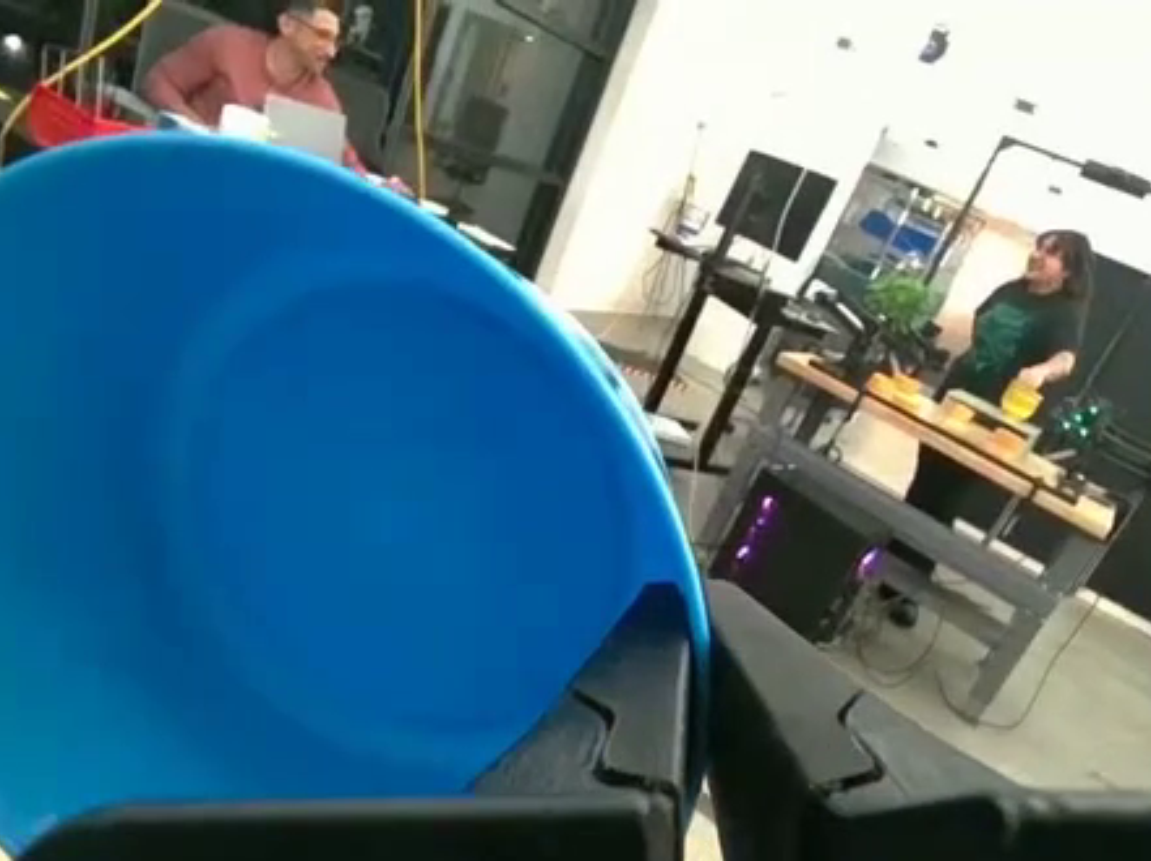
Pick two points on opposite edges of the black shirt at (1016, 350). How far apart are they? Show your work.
Physical size ≈ 46.5 cm
Edge pixels: (994, 401), (1042, 296)
Apparent size = √((1042 - 994)² + (401 - 296)²) = 115 px
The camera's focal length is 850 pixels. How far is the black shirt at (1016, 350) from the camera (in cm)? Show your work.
Depth = focal length × physical size / apparent size = 850 × 46.5 / 115 = 343.7 cm
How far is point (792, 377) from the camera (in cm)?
357.8
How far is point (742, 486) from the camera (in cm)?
346.7
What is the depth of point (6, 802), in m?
0.128
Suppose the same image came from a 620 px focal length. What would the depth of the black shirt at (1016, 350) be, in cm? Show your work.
Depth = focal length × physical size / apparent size = 620 × 46.5 / 115 = 250.7 cm
